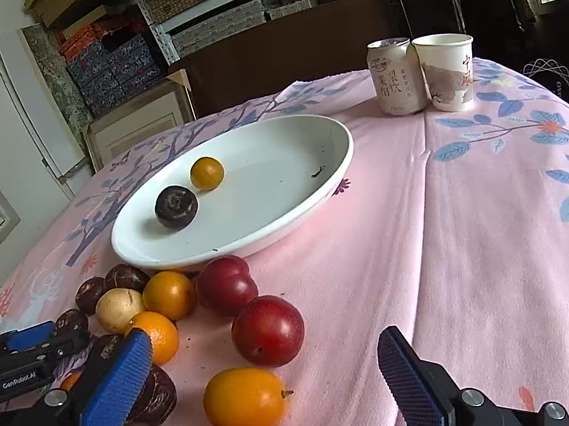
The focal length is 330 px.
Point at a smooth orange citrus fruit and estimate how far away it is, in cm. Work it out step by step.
Pixel: (168, 293)
Edges: (147, 284), (195, 305)
Apparent span = sqrt((195 - 147)^2 + (305 - 284)^2) = 52 px
Physical span: about 3.7 cm
Depth = focal length * physical span / apparent span = 330 * 3.7 / 52 = 23.5 cm
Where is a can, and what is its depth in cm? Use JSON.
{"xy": [391, 58], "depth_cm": 30.3}
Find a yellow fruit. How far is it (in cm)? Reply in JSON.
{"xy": [244, 402], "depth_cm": 13.3}
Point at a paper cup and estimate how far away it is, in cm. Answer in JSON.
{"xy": [444, 54], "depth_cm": 26.0}
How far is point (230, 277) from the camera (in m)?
0.20
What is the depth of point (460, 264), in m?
0.17
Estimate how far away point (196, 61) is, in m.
1.11
